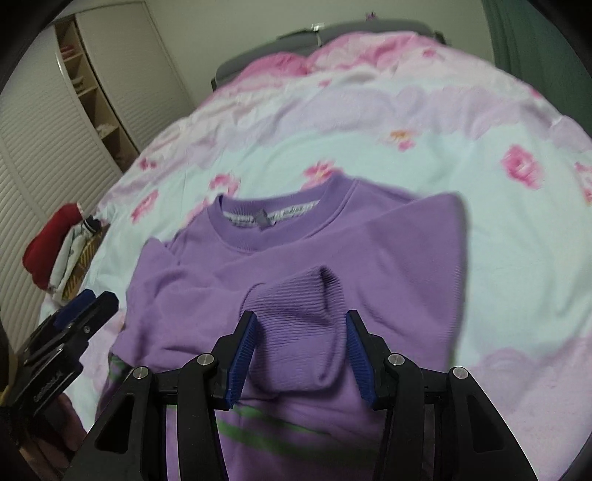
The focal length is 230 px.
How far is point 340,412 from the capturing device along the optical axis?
10.6 cm

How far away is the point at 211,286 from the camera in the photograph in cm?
18.9

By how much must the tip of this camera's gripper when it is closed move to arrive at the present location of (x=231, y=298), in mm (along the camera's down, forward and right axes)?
(-3, 35, -53)

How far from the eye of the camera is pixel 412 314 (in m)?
0.12

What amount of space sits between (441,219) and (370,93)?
0.28m

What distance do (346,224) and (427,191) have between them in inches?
3.54

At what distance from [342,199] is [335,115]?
16.8 centimetres

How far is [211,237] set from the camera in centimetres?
24.0

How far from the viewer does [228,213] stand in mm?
243

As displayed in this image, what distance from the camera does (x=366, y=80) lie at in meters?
0.33

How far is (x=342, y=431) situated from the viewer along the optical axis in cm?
10.1

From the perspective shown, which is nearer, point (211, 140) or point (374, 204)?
point (374, 204)

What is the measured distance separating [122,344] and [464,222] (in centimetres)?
29.3

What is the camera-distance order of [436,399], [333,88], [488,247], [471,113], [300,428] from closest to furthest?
[436,399]
[300,428]
[488,247]
[471,113]
[333,88]

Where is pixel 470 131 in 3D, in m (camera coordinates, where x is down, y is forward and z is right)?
(-0.167, 0.211, 0.233)

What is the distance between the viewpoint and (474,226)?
15.2 cm

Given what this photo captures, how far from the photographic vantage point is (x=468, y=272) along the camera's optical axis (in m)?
0.14

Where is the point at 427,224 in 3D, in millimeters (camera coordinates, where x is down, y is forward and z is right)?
(-19, 129, 82)

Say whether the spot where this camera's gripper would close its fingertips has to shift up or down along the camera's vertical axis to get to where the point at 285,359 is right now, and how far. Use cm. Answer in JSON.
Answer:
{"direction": "down", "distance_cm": 2.2}

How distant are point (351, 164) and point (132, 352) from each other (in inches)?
11.10

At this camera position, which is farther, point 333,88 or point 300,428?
point 333,88

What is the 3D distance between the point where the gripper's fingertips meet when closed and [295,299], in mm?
17

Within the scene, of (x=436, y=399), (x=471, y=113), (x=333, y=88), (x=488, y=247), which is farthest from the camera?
(x=333, y=88)

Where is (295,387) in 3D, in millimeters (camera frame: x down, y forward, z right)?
(74, 112, -2)

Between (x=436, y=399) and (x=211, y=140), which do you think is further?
(x=211, y=140)

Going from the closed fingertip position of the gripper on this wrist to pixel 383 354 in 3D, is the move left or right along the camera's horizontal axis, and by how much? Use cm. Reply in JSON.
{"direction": "right", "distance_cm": 3.2}

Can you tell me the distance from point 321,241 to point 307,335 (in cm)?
8.2
